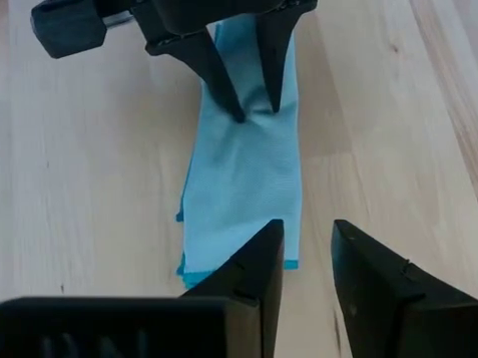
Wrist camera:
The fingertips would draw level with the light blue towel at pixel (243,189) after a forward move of 0.112 metres.
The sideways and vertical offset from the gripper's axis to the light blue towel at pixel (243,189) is 0.036 metres to the left and 0.026 metres down.
